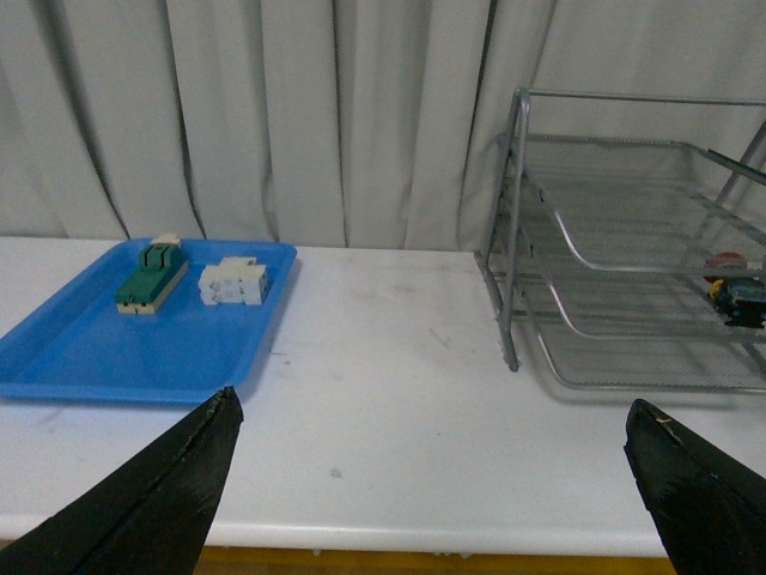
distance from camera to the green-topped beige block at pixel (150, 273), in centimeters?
Roughly 62.0cm.
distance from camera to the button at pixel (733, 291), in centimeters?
Roughly 46.5cm.
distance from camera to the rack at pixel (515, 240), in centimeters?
Roughly 52.2cm.
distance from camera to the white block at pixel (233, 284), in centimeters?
Roughly 59.6cm.
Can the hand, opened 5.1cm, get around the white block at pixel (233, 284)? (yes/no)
no
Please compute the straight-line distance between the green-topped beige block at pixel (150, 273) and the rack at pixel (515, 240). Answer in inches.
roughly 18.1in
